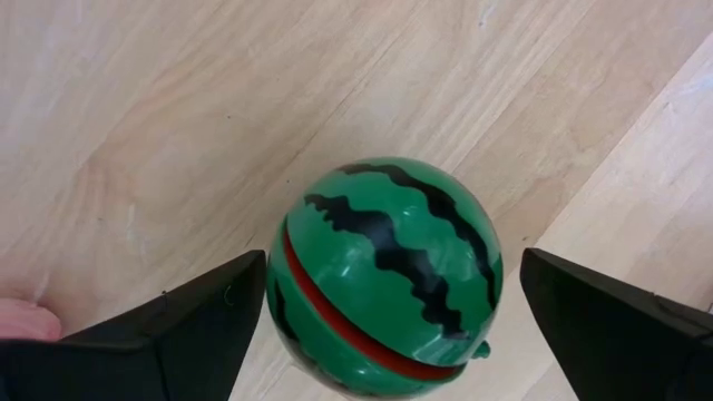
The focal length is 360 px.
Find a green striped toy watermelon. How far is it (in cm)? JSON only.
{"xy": [384, 271], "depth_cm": 7.8}
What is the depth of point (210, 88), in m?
0.11
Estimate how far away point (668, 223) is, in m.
0.15
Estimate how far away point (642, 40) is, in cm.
14.0
